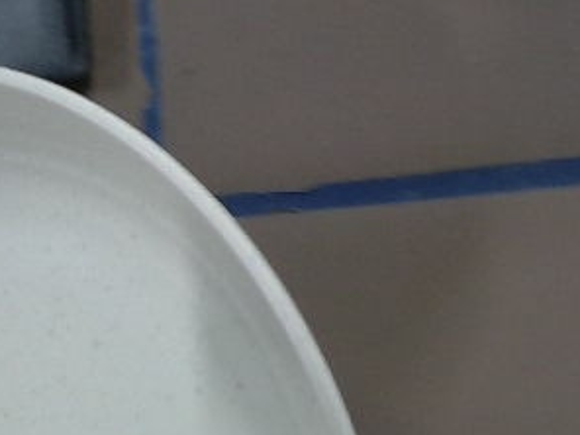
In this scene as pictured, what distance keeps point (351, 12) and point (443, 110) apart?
0.176 ft

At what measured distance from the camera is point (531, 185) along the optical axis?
31.1cm

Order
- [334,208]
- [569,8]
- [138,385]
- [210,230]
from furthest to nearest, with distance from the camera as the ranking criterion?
[334,208] → [569,8] → [138,385] → [210,230]

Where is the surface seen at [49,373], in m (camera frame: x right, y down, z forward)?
(-0.050, 0.033, 0.195)

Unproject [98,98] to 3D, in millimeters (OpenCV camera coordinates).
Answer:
(-84, -52, 398)

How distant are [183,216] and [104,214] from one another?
2.1 centimetres

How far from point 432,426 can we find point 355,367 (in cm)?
3.5

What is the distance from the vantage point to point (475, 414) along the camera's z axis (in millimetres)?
320

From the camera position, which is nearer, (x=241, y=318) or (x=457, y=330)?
(x=241, y=318)

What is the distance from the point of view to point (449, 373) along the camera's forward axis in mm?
324

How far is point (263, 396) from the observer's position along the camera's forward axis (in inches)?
6.87

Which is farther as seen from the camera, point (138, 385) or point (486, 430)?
point (486, 430)

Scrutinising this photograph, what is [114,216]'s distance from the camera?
182 millimetres

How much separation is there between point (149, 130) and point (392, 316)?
0.433ft

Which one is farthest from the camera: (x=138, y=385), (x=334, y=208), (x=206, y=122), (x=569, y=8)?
(x=206, y=122)

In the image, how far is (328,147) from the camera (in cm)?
34.6

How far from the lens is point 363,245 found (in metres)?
0.339

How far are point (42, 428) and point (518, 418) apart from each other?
0.176 metres

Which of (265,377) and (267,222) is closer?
(265,377)

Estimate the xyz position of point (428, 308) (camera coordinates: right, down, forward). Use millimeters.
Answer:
(50, 32, 328)

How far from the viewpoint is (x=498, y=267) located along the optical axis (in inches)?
12.44

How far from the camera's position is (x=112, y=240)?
18.4 centimetres
